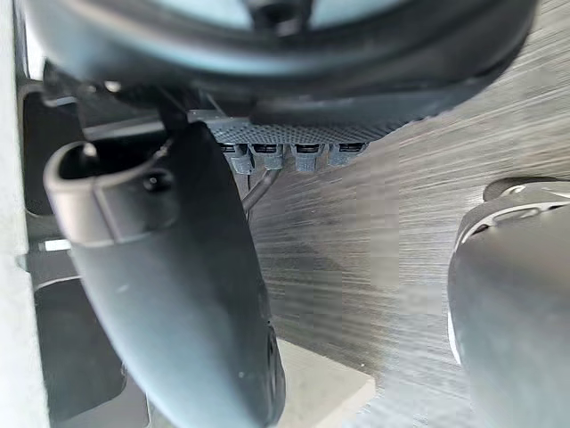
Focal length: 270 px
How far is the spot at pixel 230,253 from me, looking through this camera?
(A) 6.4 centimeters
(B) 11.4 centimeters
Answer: A
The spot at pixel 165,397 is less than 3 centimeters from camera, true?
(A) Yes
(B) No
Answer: B
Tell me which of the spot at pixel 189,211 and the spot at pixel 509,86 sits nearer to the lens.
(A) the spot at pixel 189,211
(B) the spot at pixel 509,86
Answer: A
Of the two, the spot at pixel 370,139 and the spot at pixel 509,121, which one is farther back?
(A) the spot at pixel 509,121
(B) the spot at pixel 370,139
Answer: A
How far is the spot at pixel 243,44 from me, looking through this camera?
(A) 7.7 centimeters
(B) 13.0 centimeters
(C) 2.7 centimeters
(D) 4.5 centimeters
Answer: D
